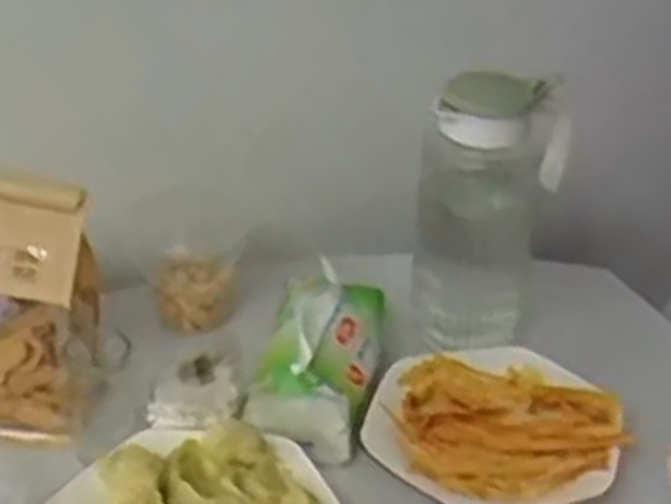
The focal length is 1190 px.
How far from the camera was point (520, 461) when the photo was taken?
0.93m

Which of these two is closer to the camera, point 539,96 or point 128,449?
point 128,449

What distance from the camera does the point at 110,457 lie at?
2.975 feet

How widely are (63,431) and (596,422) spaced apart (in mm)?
434

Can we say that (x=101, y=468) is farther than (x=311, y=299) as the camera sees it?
No

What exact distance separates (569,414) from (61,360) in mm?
405

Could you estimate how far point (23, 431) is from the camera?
97.8 cm

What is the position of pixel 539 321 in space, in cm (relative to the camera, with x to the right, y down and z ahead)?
(19.1, 6.5, 110.6)

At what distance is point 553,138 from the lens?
3.520 feet

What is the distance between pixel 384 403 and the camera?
0.99 m

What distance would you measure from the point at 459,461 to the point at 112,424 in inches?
10.98

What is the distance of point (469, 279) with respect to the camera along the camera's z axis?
44.54 inches

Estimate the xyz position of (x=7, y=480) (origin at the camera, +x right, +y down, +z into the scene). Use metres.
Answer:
(-0.224, 0.157, 0.828)

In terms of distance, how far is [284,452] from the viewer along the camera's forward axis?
916 mm

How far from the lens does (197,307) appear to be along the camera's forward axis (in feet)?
3.66

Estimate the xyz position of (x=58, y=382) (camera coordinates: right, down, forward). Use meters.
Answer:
(-0.219, 0.104, 0.962)

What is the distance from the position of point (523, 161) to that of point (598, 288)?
0.637 feet

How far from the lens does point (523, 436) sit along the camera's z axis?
944mm

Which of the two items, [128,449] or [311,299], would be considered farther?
[311,299]

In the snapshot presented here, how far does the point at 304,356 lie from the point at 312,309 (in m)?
0.06

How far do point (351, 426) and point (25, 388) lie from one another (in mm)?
259
